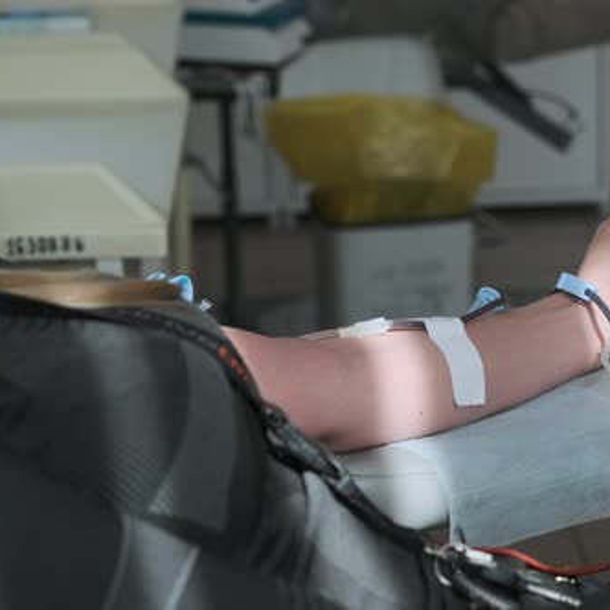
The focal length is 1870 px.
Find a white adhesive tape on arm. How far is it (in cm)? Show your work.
Location: (460, 361)
Edges: (440, 318), (480, 405)
Size in the image = √((480 − 440)² + (405 − 318)²) = 96 px
Actual size ≈ 7.1 cm
Depth = focal length × actual size ÷ size in the image = 1870 × 7.1 ÷ 96 = 138.3 cm
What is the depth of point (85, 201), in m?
1.867
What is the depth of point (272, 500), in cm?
113.1
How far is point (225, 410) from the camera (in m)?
1.106
